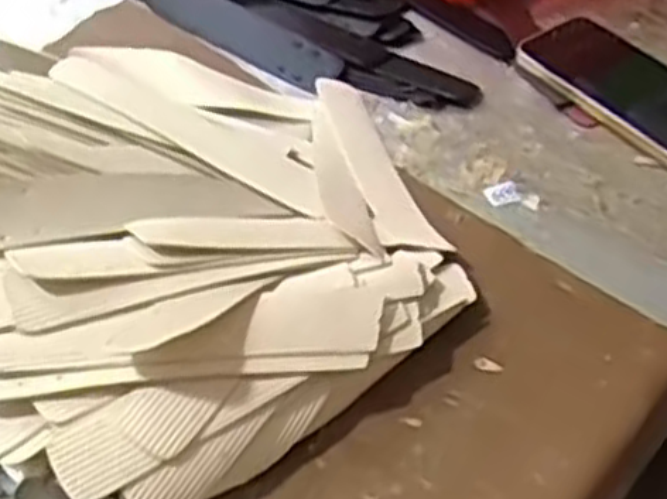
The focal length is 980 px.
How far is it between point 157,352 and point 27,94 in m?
0.176

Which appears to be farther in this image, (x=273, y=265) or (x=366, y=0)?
(x=366, y=0)

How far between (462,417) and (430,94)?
252mm

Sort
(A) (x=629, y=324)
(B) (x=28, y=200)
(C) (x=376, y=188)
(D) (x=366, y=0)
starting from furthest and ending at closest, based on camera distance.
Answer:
(D) (x=366, y=0) → (C) (x=376, y=188) → (A) (x=629, y=324) → (B) (x=28, y=200)

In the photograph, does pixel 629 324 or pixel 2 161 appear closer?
pixel 2 161

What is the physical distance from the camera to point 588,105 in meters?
0.622

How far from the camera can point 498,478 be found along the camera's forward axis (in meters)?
0.451

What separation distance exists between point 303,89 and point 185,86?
0.082 metres

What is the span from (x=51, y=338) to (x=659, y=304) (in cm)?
30.9

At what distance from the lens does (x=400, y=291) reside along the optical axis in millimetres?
481

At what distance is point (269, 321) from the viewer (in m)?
0.446

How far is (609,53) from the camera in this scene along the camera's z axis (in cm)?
69.2

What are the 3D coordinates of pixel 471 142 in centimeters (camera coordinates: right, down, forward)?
(8.9, -6.9, 62.4)

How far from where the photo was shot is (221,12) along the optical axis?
70.1 centimetres

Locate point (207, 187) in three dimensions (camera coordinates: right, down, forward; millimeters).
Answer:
(-66, -33, 517)

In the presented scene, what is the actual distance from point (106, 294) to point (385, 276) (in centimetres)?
13.6

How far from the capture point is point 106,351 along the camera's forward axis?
41.7 centimetres

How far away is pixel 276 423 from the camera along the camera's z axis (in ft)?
1.441

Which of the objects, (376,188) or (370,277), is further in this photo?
(376,188)

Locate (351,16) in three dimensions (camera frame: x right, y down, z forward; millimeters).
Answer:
(13, -167, 697)

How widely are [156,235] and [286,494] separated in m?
0.130

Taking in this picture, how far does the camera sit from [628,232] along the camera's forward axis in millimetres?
556

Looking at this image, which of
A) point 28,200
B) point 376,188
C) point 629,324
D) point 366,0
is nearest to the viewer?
point 28,200
